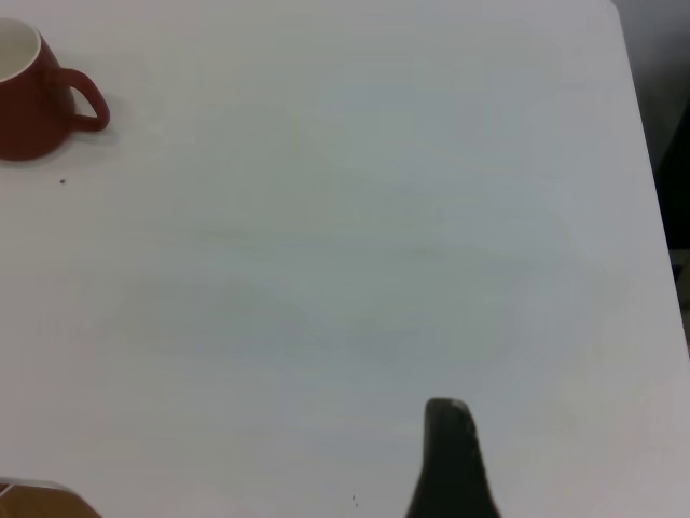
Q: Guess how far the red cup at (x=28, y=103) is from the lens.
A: 19.8 inches
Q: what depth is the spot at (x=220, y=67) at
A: 24.2 inches
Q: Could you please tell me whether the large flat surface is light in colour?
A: Yes, it is.
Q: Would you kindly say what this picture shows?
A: The picture shows a mostly bare whitish surface with a reddish-brown mug at the upper left, a brown object in the lower-left corner and a dark shape at the bottom edge.
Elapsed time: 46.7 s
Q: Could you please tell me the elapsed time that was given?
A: 46.7 s
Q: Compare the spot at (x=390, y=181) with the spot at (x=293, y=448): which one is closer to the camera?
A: the spot at (x=293, y=448)
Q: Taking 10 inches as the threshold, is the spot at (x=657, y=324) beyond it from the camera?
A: yes
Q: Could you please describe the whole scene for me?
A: A mostly empty whitish surface fills the view, with a reddish-brown mug partly visible at the upper left. A dark, narrow shape, which may be part of the gripper, rises from the bottom edge, and a brown object shows in the lower-left corner. The area beyond the surface's right edge is dark.
